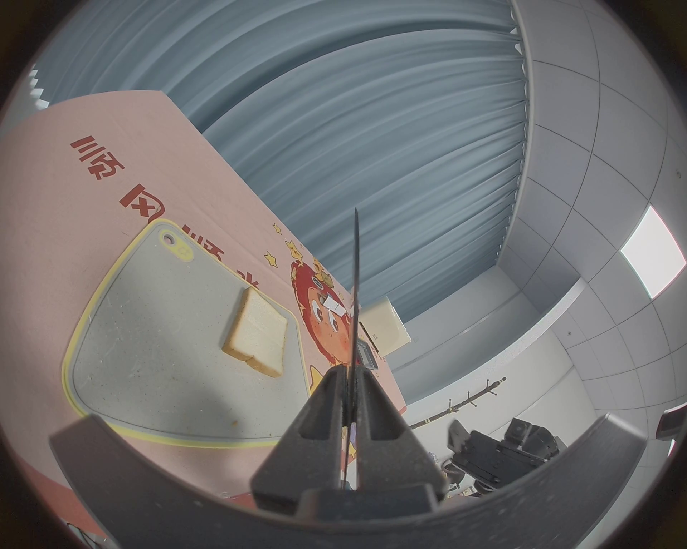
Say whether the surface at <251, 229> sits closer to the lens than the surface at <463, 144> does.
Yes
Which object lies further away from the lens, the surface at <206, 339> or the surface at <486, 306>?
surface at <486, 306>
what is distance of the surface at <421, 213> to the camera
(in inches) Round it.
54
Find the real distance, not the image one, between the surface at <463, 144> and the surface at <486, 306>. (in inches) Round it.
98
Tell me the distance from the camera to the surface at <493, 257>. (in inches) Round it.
97
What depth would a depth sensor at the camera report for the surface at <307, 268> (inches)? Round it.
22
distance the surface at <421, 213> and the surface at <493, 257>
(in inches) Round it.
83
